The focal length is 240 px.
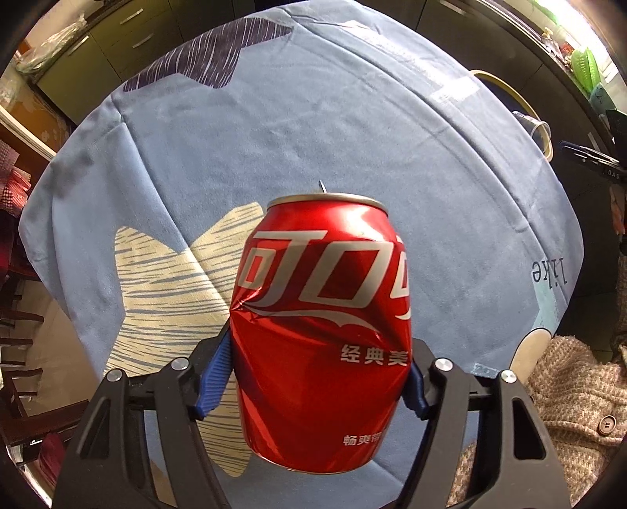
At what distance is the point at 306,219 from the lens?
0.072 m

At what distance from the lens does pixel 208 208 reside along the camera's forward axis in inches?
6.28

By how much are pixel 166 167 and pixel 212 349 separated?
162 mm

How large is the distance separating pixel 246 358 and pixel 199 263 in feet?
0.305

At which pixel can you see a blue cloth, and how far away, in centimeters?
(314,137), 17.2 centimeters

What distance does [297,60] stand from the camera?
19.3 cm

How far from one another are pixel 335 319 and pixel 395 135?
0.170 metres

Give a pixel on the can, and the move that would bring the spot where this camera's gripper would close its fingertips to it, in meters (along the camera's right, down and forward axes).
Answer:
(321,333), offset (0.004, -0.010, -0.055)

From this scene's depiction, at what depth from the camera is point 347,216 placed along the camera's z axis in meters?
0.073

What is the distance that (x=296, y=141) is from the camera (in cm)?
17.1

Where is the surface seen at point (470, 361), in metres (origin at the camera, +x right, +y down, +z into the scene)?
(0.120, 0.080, 0.141)

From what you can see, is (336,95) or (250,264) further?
(336,95)

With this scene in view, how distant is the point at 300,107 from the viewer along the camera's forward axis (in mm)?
178

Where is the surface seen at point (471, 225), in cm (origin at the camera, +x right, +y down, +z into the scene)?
(12.8, -2.5, 16.1)

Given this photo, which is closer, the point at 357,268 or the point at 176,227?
the point at 357,268

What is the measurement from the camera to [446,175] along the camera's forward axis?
169mm

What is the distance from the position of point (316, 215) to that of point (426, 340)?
0.127 metres

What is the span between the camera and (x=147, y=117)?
0.177 metres
